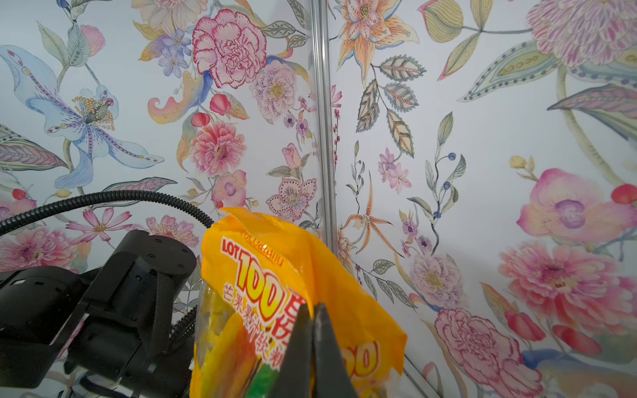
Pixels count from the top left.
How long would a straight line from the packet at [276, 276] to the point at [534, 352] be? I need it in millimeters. ~442mm.
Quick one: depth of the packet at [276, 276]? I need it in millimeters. ~97mm.
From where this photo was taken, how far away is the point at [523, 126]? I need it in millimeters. ~277mm.
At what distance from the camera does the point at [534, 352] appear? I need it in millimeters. ~320mm.
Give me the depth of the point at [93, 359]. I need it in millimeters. ~187mm.
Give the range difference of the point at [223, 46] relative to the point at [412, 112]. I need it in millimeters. ~89mm.
